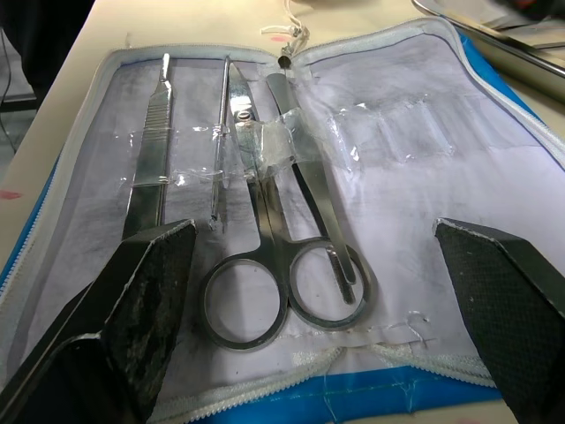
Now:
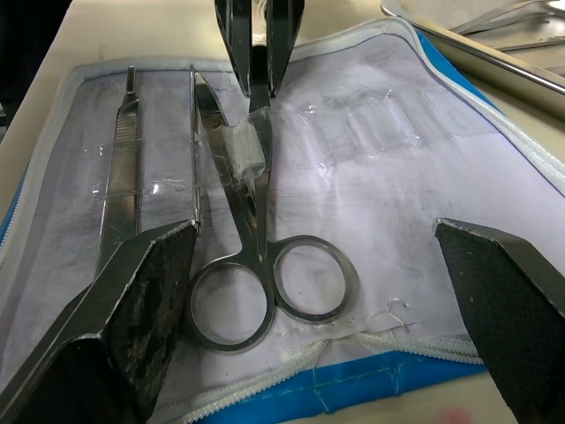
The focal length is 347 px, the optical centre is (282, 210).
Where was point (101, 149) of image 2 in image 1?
[132, 136]
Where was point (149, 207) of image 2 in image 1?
[174, 197]
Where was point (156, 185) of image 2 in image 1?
[182, 175]
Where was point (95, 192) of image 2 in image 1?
[123, 179]
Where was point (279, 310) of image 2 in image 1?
[292, 312]
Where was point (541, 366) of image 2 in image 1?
on the gripper
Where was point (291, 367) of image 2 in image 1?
[304, 370]
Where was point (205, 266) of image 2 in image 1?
[221, 260]
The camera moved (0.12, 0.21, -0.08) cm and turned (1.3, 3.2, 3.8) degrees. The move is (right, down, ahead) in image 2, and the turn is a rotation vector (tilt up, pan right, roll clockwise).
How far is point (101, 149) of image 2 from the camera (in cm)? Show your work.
In image 1: (132, 136)
Lens distortion: small
Corrected for the turn = (132, 136) rotated by (-1.3, -3.2, -3.8) degrees = (105, 153)
Shift in x = 105 - 101 = 4 px, too small to triangulate
Depth ≈ 12.4 cm
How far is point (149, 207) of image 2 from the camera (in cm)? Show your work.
In image 1: (174, 197)
Lens distortion: small
Corrected for the turn = (174, 197) rotated by (-1.3, -3.2, -3.8) degrees = (152, 213)
Shift in y = 213 - 207 = 6 px, too small to triangulate
Depth ≈ 10.9 cm
